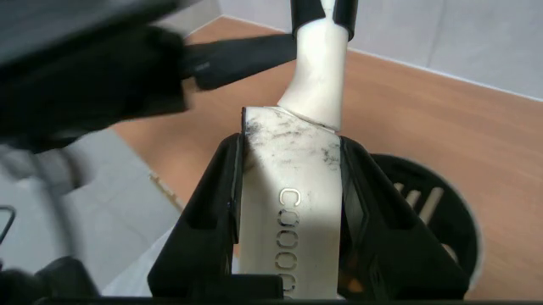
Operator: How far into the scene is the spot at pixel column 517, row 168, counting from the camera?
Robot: 448 millimetres
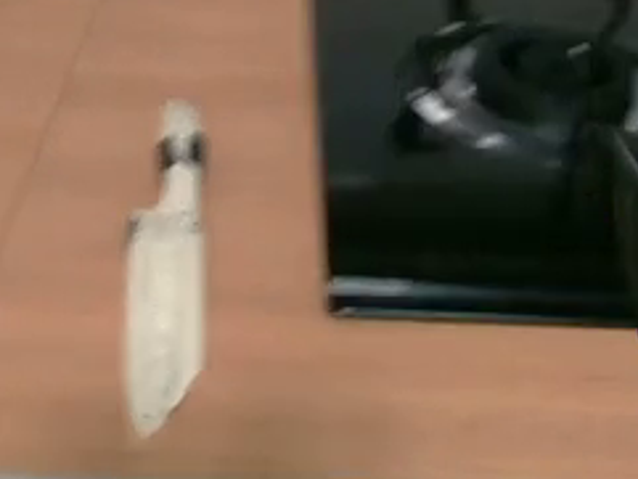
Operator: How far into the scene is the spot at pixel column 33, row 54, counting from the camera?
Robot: 642 millimetres
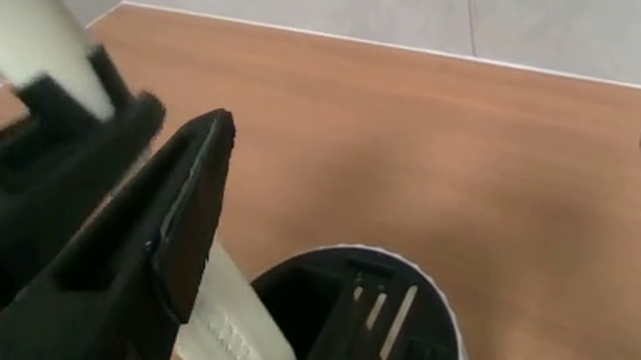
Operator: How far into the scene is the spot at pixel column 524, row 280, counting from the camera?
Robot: 502 millimetres
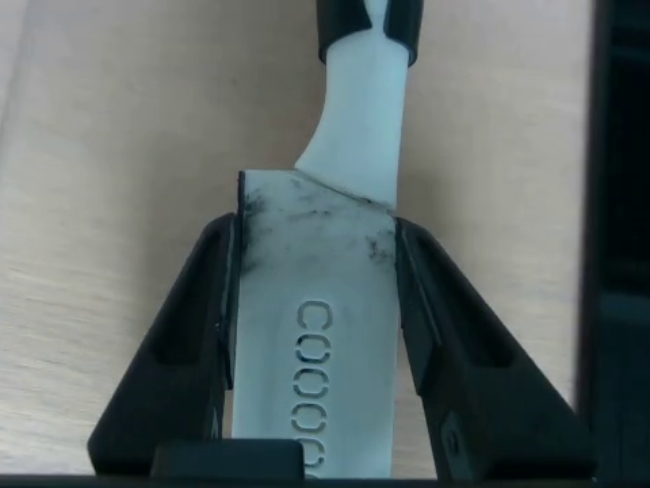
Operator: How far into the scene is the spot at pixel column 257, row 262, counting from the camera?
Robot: 121 millimetres
